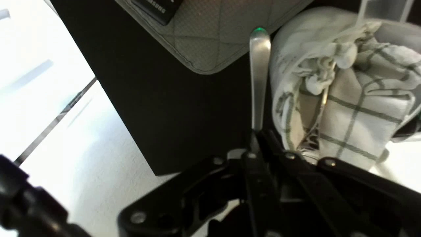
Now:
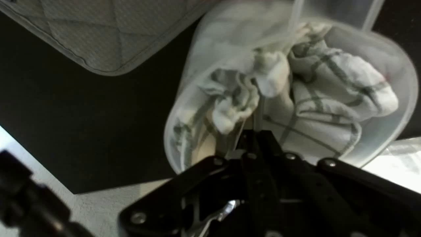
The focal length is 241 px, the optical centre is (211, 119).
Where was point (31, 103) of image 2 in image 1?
[146, 97]
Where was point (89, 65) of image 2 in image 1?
[194, 66]
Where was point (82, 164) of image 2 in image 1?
[169, 148]
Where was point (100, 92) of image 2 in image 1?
[196, 87]
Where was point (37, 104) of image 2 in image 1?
[150, 98]
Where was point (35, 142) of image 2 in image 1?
[140, 128]
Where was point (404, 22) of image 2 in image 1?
out of view
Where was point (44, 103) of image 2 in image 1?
[155, 97]
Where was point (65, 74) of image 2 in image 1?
[175, 74]
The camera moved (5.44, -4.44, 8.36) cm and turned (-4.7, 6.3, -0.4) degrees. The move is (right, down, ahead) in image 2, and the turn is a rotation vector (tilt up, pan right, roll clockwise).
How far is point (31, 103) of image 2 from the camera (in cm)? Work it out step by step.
Match in image 1: (146, 97)
Lens distortion: small
Corrected for the turn = (146, 97) rotated by (4.7, -6.3, 0.4) degrees = (116, 75)
Shift in x = 116 − 31 = 85 px
Pixels from centre = 116 − 211 = -95 px
Depth = (focal length × move right − pixels from centre × move ahead) ÷ shift = (241 × 5.44 − (-95) × 8.36) ÷ 85 = (1311.04 − (-794.2)) ÷ 85 = 2105.24 ÷ 85 = 24.8 cm
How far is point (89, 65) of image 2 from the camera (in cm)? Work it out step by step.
Match in image 1: (194, 66)
Lens distortion: small
Corrected for the turn = (194, 66) rotated by (4.7, -6.3, 0.4) degrees = (167, 44)
Shift in x = 167 − 89 = 78 px
Pixels from centre = 167 − 211 = -44 px
Depth = (focal length × move right − pixels from centre × move ahead) ÷ shift = (241 × 5.44 − (-44) × 8.36) ÷ 78 = (1311.04 − (-367.84)) ÷ 78 = 1678.88 ÷ 78 = 21.5 cm
